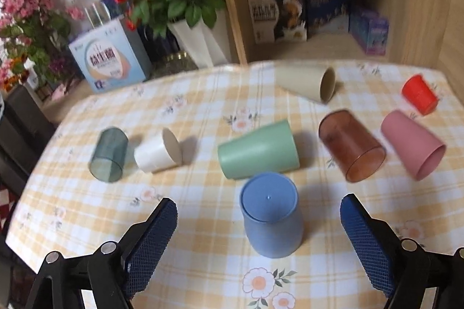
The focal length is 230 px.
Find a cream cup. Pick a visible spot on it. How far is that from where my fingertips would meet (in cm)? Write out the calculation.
Where the fingertips would meet: pixel (258, 203), depth ≈ 12.9 cm
Cream cup: pixel (310, 82), depth ≈ 38.7 cm
Forward = object depth − fingertip depth = 38.7 − 12.9 = 25.8 cm
Right of the fingertips ≈ 9.5 cm
Down from the fingertips ≈ -14.3 cm
Distance = √(forward² + right² + down²) = √(25.8² + 9.5² + (-14.3)²) = 31.0 cm
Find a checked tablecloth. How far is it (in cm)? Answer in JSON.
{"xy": [202, 264], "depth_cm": 25.3}
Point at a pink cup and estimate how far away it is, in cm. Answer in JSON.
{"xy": [413, 144], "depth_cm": 26.3}
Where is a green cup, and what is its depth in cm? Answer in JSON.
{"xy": [258, 150], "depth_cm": 29.4}
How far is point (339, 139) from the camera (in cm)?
28.9
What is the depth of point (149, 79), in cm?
66.4
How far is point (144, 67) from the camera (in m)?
0.658
